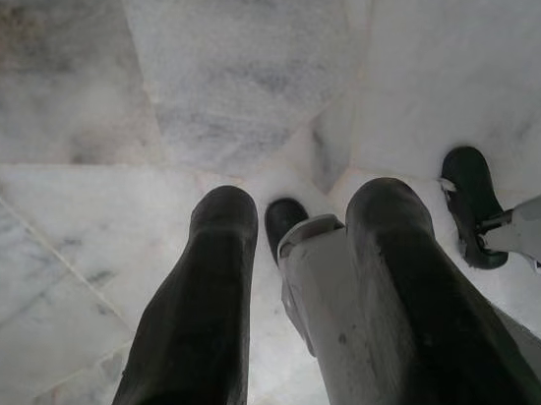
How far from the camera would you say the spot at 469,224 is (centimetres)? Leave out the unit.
56.3
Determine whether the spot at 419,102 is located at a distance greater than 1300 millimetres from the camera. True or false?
False
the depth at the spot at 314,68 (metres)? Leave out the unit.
0.579
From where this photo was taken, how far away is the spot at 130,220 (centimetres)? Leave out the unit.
61.3
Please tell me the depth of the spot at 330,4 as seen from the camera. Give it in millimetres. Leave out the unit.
565
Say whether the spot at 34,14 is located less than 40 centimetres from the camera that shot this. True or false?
False
